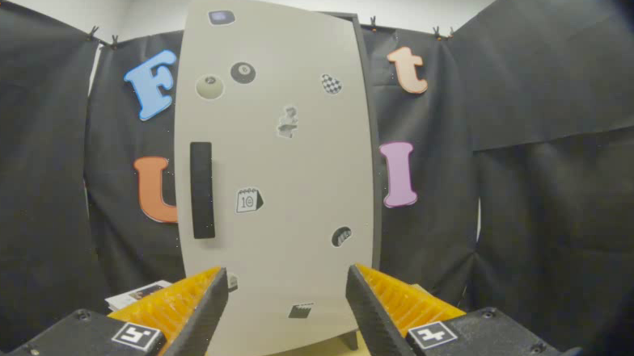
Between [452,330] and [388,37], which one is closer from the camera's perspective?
[452,330]

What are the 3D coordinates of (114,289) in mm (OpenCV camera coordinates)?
(-954, 640, 893)

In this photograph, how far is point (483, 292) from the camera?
106.2 cm

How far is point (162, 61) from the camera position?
0.956 m

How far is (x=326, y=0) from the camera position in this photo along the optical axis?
1.111m

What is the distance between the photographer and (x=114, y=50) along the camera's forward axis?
90.7cm

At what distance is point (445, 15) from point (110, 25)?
6.802ft

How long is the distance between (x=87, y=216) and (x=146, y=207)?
0.328 m

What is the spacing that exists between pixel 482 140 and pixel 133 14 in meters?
2.237

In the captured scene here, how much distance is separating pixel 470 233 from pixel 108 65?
208.2cm

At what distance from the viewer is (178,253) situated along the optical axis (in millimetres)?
953

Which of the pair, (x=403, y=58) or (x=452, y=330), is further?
(x=403, y=58)

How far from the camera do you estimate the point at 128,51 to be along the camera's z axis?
92.3 cm

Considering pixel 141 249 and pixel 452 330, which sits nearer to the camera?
pixel 452 330

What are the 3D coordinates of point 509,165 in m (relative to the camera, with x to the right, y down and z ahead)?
(0.899, -0.058, 0.990)

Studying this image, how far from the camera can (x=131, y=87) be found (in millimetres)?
930

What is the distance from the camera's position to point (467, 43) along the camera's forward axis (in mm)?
1035
